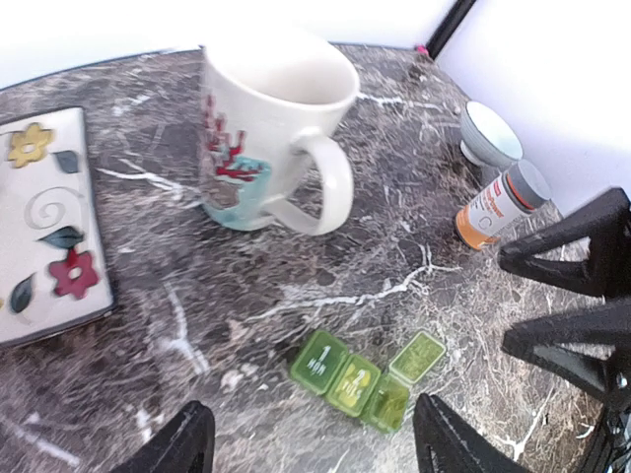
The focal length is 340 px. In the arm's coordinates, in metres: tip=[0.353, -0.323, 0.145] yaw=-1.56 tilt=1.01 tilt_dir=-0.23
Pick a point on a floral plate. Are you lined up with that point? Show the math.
Floral plate: at (55, 288)
Going straight down, the gripper lands at: (244, 419)
Offset right in the picture ≈ -0.141 m
Offset up in the picture ≈ 0.067 m
Picture right, in the arm's axes = (cos(yaw), sin(yaw)) = (cos(-1.56), sin(-1.56)) = (0.011, -1.000)
Picture up, in the arm's axes = (-sin(yaw), cos(yaw)) = (1.000, 0.011)
Move = offset right · picture right + offset up · picture up = -0.141 · (0.011, -1.000) + 0.067 · (1.000, 0.011) = (0.065, 0.142) m
Goal = tip + move = (0.353, -0.323) + (0.065, 0.142) = (0.418, -0.181) m
Distance to move = √(0.065² + 0.142²) = 0.156 m
Lined up (within 0.02 m)? 0.156 ≥ 0.02, so no
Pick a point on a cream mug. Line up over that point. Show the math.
Cream mug: at (279, 88)
Going straight down, the gripper lands at: (244, 419)
Offset right in the picture ≈ -0.009 m, ignoring height (the point only appears right of the landing spot because of the viewpoint)
Offset up in the picture ≈ 0.208 m
Picture right, in the arm's axes = (cos(yaw), sin(yaw)) = (cos(-1.56), sin(-1.56)) = (0.011, -1.000)
Picture up, in the arm's axes = (-sin(yaw), cos(yaw)) = (1.000, 0.011)
Move = offset right · picture right + offset up · picture up = -0.009 · (0.011, -1.000) + 0.208 · (1.000, 0.011) = (0.208, 0.011) m
Goal = tip + move = (0.353, -0.323) + (0.208, 0.011) = (0.561, -0.312) m
Distance to move = √(0.208² + 0.011²) = 0.208 m
Lined up to begin with (within 0.02 m)? 0.208 ≥ 0.02, so no
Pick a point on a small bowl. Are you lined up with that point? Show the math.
Small bowl: at (489, 143)
Going straight down, the gripper lands at: (244, 419)
Offset right in the picture ≈ 0.275 m
Offset up in the picture ≈ 0.300 m
Picture right, in the arm's axes = (cos(yaw), sin(yaw)) = (cos(-1.56), sin(-1.56)) = (0.011, -1.000)
Picture up, in the arm's axes = (-sin(yaw), cos(yaw)) = (1.000, 0.011)
Move = offset right · picture right + offset up · picture up = 0.275 · (0.011, -1.000) + 0.300 · (1.000, 0.011) = (0.303, -0.272) m
Goal = tip + move = (0.353, -0.323) + (0.303, -0.272) = (0.656, -0.595) m
Distance to move = √(0.303² + (-0.272)²) = 0.407 m
Lined up (within 0.02 m)? 0.407 ≥ 0.02, so no
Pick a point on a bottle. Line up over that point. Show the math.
Bottle: at (520, 191)
Going straight down, the gripper lands at: (244, 419)
Offset right in the picture ≈ 0.226 m
Offset up in the picture ≈ 0.178 m
Picture right, in the arm's axes = (cos(yaw), sin(yaw)) = (cos(-1.56), sin(-1.56)) = (0.011, -1.000)
Picture up, in the arm's axes = (-sin(yaw), cos(yaw)) = (1.000, 0.011)
Move = offset right · picture right + offset up · picture up = 0.226 · (0.011, -1.000) + 0.178 · (1.000, 0.011) = (0.180, -0.224) m
Goal = tip + move = (0.353, -0.323) + (0.180, -0.224) = (0.533, -0.547) m
Distance to move = √(0.180² + (-0.224)²) = 0.287 m
Lined up to begin with (within 0.02 m)? 0.287 ≥ 0.02, so no
